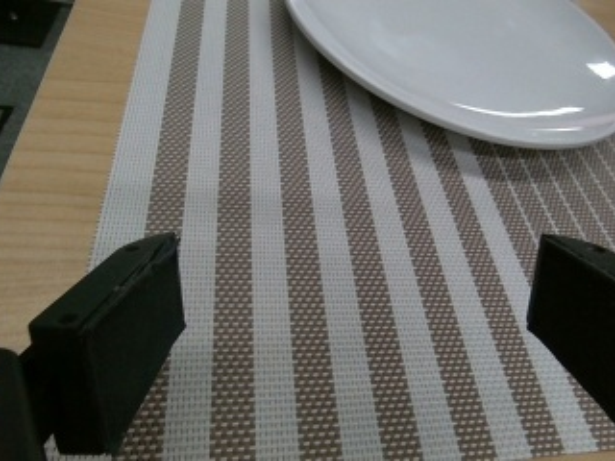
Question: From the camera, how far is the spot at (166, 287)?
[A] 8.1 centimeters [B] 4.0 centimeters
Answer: [A]

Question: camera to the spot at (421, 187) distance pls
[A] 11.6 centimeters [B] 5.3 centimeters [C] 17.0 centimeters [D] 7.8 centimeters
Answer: [C]

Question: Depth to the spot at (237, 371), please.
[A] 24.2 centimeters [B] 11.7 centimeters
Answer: [B]

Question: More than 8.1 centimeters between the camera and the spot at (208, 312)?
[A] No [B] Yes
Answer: [B]

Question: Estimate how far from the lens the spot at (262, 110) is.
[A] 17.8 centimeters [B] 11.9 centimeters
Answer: [A]

